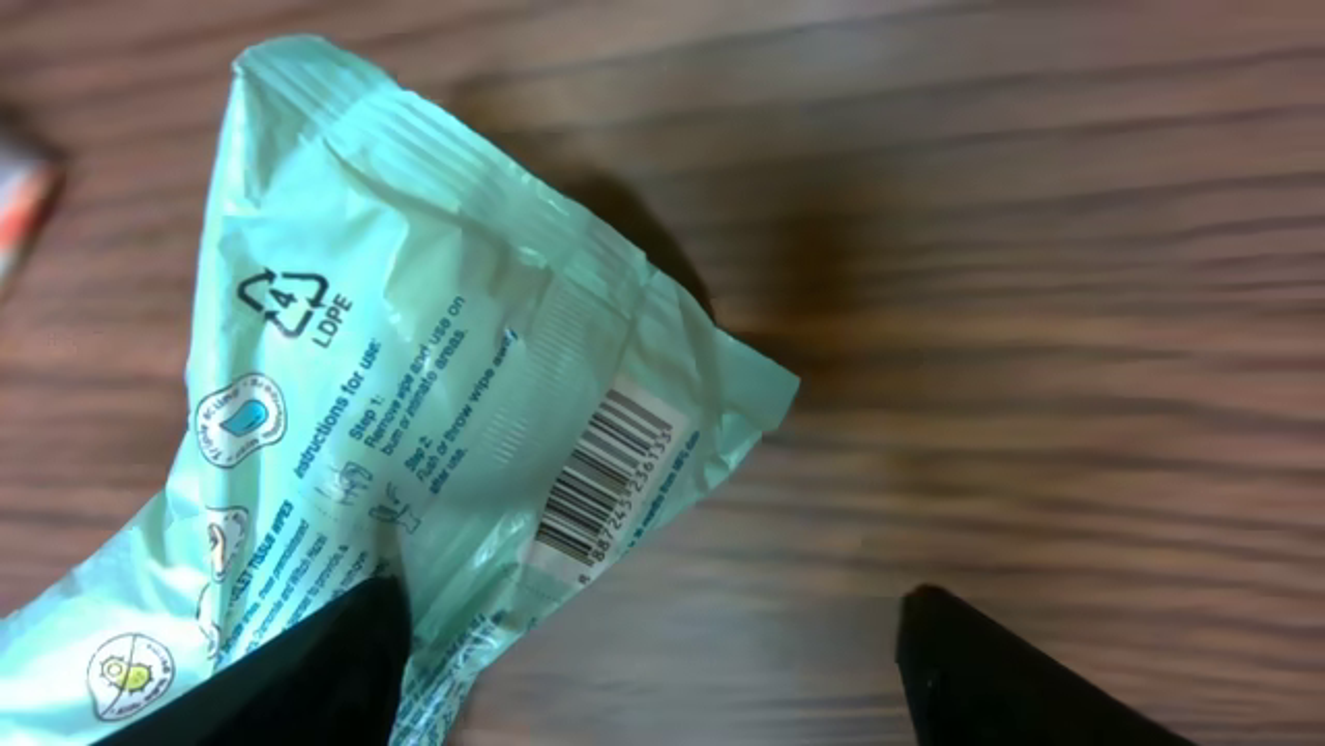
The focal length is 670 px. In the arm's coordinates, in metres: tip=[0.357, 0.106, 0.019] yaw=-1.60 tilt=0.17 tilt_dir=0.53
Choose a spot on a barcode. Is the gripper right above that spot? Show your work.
Barcode: at (607, 481)
Where the gripper would land: (671, 516)
Gap right in the picture ≈ -0.007 m
Gap up in the picture ≈ 0.020 m
Picture right, in the arm's axes = (cos(yaw), sin(yaw)) = (cos(-1.60), sin(-1.60)) = (-0.029, -1.000)
Picture up, in the arm's axes = (-sin(yaw), cos(yaw)) = (1.000, -0.029)
Move = gap right * picture right + gap up * picture up = -0.007 * (-0.029, -1.000) + 0.020 * (1.000, -0.029) = (0.020, 0.006) m
Goal = tip + move = (0.357, 0.106) + (0.020, 0.006) = (0.377, 0.112) m
Distance to move = sqrt(0.020^2 + 0.006^2) = 0.021 m
Lined up (within 0.02 m)? 0.021 >= 0.02, so no
